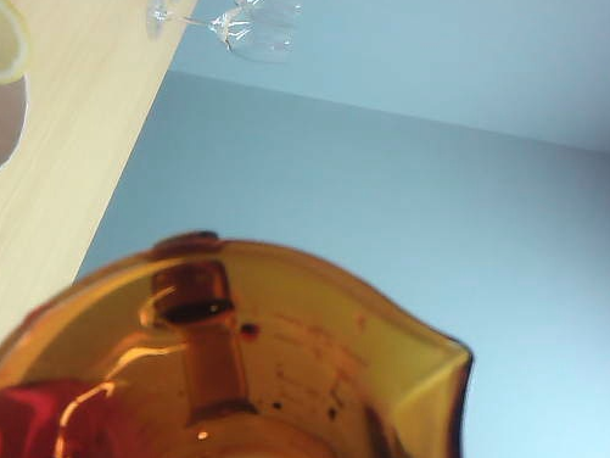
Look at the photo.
| the spot at <451, 313> z-depth | 1.94 m |
| range to the spot at <376, 5> | 2.15 m |
| Euclidean the spot at <305, 28>–the spot at <454, 57> | 0.62 m |
| the spot at <480, 434> depth estimate | 1.69 m |
| distance the spot at <451, 313> to the spot at <480, 434> | 0.41 m |
| the spot at <272, 141> depth from viewpoint | 2.36 m |
| the spot at <31, 156> camera distance | 0.53 m |
| distance camera to the spot at <454, 57> | 2.26 m |
